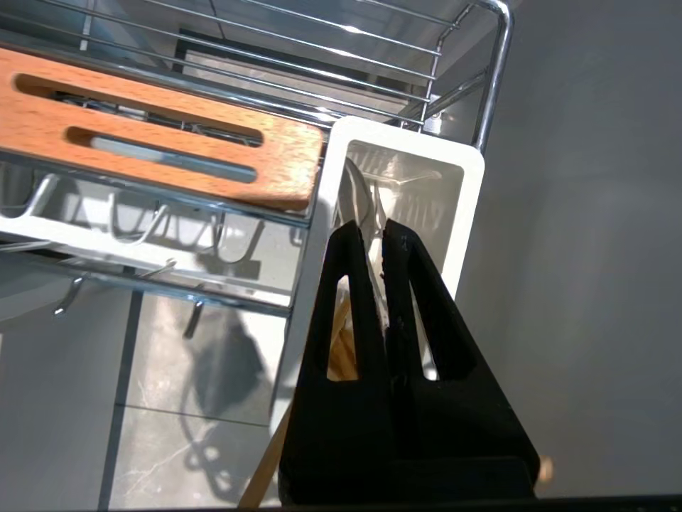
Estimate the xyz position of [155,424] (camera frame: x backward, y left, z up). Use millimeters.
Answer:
(-817, 331, -302)

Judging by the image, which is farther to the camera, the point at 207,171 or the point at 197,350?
the point at 197,350

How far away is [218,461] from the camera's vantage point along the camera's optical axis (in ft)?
2.749

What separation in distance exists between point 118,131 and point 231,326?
641mm

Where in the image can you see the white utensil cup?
(469, 187)

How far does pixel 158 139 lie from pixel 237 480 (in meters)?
0.799

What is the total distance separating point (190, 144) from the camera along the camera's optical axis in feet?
0.702

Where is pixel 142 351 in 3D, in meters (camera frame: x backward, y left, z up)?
(-0.807, 0.350, -0.168)

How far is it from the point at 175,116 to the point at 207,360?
67.2cm

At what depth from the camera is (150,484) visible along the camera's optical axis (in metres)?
0.829

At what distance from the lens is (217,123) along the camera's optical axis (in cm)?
21.6

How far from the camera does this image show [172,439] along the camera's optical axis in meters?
0.824

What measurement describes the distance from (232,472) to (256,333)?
10.55 inches

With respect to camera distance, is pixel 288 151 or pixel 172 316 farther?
pixel 172 316

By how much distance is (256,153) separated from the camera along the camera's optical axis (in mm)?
217

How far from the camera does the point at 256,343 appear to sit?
32.40 inches

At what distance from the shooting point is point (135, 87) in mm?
209
